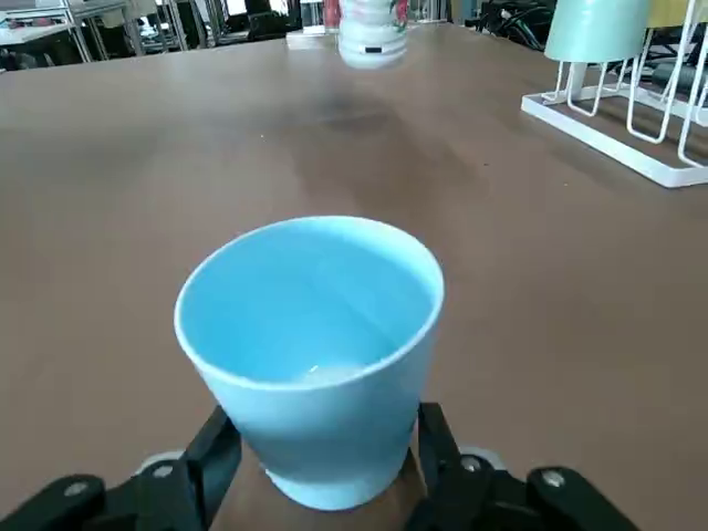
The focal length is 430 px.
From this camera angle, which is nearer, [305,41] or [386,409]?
[386,409]

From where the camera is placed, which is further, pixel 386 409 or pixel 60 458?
pixel 60 458

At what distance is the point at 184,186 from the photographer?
0.391 meters

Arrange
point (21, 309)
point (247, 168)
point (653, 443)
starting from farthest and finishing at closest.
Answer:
point (247, 168), point (21, 309), point (653, 443)

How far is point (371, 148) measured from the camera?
42.9cm

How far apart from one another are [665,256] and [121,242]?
1.203 feet

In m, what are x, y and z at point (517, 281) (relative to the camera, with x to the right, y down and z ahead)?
(0.093, 0.008, 0.247)

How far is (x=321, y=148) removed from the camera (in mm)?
439

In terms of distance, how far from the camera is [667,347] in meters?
0.200

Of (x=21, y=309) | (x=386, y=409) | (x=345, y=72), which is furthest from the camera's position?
(x=345, y=72)

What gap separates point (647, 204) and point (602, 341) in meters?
0.158

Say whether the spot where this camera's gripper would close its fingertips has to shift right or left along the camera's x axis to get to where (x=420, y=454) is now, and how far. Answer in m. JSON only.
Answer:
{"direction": "right", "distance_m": 0.030}

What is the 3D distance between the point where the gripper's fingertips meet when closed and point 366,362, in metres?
0.027

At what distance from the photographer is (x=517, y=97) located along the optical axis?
53.1 cm

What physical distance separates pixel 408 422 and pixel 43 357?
207mm

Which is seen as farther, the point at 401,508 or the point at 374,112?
the point at 374,112

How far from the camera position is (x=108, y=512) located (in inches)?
3.83

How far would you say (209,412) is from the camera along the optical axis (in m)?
0.191

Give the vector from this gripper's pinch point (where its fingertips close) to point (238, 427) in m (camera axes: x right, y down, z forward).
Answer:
(-0.026, -0.008, -0.031)

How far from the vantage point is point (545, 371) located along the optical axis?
195 mm

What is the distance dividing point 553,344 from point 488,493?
133 mm

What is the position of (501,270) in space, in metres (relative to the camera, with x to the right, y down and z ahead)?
(0.088, 0.002, 0.257)

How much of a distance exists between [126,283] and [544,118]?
426 mm

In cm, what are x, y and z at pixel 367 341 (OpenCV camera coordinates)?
(0.5, 2.9, 16.7)

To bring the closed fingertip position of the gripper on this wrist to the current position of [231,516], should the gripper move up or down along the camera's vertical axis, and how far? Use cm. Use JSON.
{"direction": "down", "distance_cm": 3.6}

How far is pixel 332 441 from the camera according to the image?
10.9 cm

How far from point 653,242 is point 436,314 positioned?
0.233 meters
